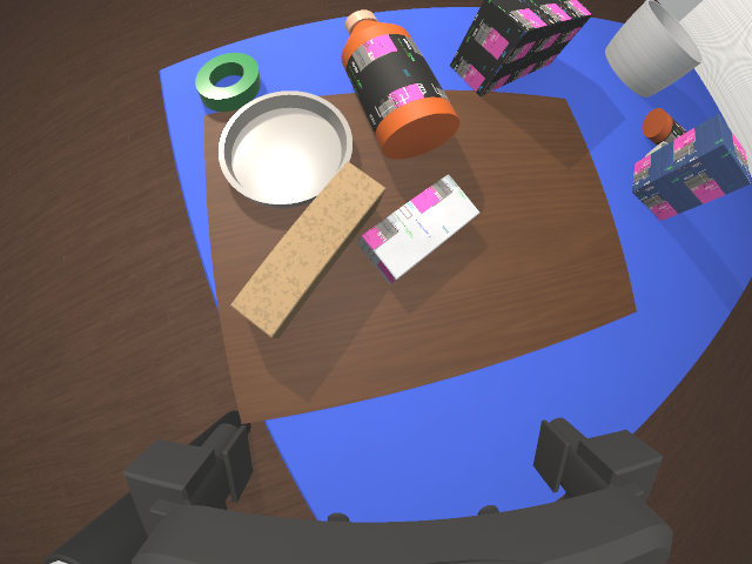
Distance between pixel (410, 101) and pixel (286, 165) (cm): 11.0
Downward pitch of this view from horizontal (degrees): 76
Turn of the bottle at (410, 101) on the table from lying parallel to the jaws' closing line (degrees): 69
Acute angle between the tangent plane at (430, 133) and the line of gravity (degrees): 0
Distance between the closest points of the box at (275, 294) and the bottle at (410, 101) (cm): 3.2
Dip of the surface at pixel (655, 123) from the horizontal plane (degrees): 90
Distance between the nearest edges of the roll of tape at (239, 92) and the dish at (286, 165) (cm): 1.2
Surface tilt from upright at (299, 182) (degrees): 90
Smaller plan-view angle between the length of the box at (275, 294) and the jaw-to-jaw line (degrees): 55
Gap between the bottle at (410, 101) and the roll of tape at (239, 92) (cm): 7.3
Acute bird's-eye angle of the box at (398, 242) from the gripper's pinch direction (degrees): 39
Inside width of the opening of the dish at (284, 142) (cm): 9.8
